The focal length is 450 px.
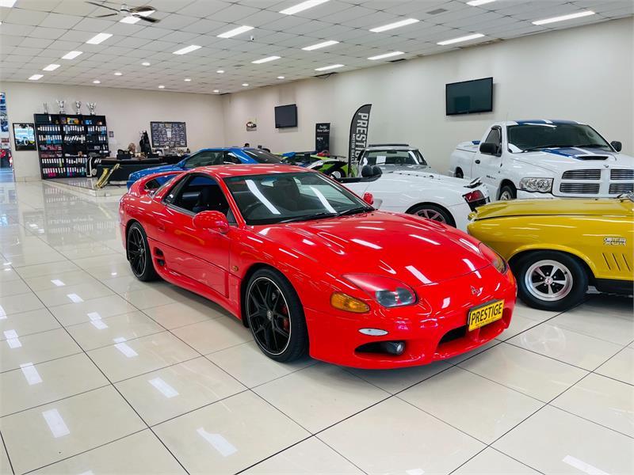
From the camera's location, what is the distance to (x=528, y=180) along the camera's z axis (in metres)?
5.90

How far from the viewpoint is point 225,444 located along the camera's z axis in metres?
1.98

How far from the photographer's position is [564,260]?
333cm

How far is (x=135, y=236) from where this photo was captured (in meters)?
4.32

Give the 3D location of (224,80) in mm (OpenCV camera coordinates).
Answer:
(-3579, -6098, 17562)

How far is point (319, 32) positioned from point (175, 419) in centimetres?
983

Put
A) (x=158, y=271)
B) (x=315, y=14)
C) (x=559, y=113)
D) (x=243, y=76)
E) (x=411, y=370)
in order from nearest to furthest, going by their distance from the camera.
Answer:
1. (x=411, y=370)
2. (x=158, y=271)
3. (x=315, y=14)
4. (x=559, y=113)
5. (x=243, y=76)

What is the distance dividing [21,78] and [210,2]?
1229cm

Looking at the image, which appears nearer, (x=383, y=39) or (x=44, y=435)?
(x=44, y=435)

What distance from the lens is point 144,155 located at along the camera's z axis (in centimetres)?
1820

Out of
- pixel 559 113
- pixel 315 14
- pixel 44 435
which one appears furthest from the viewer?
pixel 559 113

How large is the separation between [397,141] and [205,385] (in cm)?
1310

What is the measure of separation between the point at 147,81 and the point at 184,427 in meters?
18.2

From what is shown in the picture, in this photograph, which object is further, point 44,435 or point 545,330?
point 545,330

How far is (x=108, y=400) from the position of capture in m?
2.35

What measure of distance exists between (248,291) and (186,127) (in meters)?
21.0

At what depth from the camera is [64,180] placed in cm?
1823

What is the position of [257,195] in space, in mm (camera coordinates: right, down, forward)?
(-426, -296, 3227)

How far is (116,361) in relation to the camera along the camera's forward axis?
279 centimetres

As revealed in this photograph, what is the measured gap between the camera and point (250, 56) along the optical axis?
42.4ft

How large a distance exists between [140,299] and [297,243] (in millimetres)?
1961

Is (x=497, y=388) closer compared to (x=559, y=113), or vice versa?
(x=497, y=388)

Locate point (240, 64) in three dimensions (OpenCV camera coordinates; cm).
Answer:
(-239, -541, 1416)
